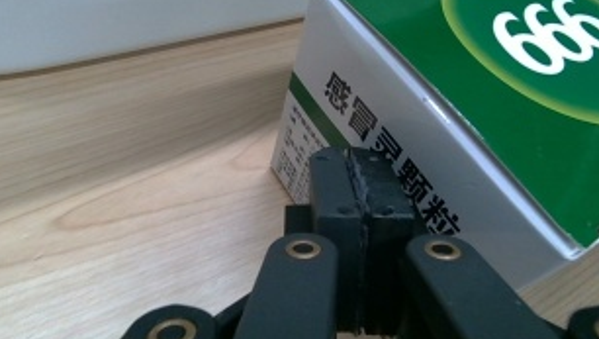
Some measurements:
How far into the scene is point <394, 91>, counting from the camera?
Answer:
3.2 inches
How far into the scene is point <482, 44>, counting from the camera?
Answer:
3.6 inches
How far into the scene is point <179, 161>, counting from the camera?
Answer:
5.9 inches
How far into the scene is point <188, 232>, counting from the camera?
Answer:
5.3 inches
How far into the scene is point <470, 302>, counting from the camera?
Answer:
2.2 inches
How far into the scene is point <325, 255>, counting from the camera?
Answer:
2.6 inches
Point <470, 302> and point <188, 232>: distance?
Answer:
3.8 inches
